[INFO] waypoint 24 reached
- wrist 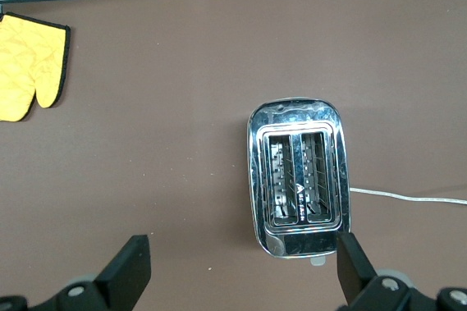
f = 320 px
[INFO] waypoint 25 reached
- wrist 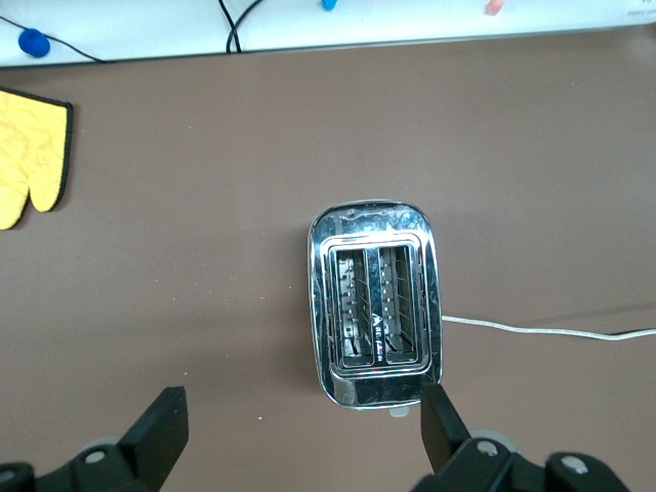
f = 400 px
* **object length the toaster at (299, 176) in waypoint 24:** 24.5 cm.
